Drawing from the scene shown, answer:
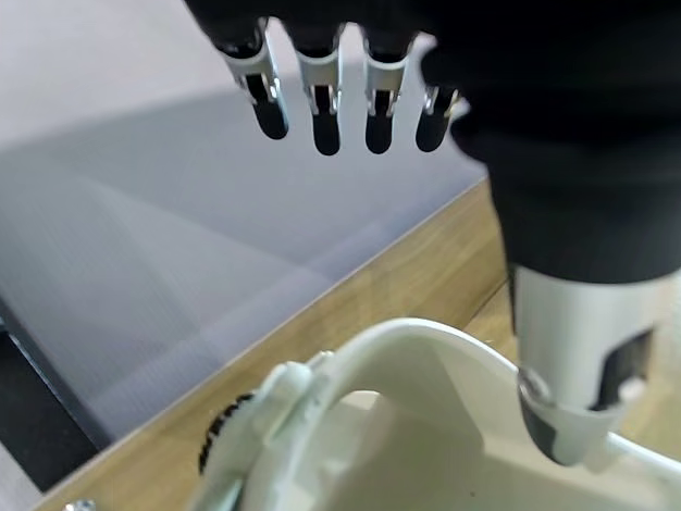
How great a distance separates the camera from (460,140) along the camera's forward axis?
0.066 metres

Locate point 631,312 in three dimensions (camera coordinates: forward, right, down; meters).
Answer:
(0.062, 0.054, 0.011)

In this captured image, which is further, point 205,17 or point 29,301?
point 29,301

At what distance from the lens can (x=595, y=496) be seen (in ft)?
0.452

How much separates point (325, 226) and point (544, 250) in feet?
1.513

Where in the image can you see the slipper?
(406,427)

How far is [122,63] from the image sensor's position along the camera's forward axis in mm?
367

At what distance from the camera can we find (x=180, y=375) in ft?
1.336

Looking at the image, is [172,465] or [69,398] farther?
[69,398]

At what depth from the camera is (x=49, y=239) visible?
1.163 feet

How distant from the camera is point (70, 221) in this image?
0.363 meters

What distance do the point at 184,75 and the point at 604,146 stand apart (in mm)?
446

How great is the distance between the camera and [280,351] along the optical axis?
323 millimetres

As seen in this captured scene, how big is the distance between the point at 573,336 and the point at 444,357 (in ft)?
0.297

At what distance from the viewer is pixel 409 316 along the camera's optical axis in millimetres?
360

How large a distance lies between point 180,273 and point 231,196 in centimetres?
11.5

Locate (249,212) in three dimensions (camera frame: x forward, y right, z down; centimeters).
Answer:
(45.5, -12.1, -5.7)

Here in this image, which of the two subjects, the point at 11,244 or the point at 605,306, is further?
the point at 11,244
